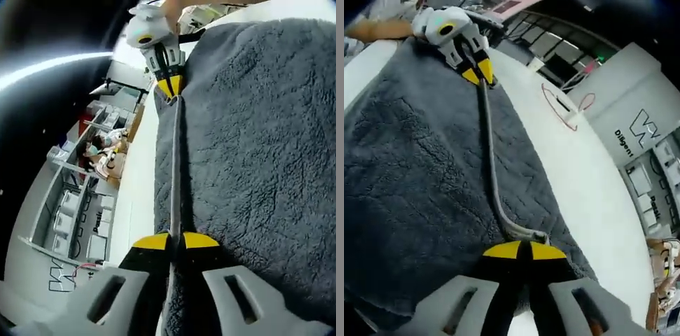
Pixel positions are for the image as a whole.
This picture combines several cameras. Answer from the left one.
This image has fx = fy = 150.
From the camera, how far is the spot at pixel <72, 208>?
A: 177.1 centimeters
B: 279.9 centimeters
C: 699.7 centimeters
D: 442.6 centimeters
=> A
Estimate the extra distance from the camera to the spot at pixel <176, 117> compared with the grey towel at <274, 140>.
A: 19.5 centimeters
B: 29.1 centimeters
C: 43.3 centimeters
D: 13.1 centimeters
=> D
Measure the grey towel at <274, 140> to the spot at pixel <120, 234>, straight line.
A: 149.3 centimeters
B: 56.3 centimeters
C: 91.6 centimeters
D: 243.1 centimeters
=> B
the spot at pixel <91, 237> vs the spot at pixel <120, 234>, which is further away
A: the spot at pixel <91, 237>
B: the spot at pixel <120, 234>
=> A
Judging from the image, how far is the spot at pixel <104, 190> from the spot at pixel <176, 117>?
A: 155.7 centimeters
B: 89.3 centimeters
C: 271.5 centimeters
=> A
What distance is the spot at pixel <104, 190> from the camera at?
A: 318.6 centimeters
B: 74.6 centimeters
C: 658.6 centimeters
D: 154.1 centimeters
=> D
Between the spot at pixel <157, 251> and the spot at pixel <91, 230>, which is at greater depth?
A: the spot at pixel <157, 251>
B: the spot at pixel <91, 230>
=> B
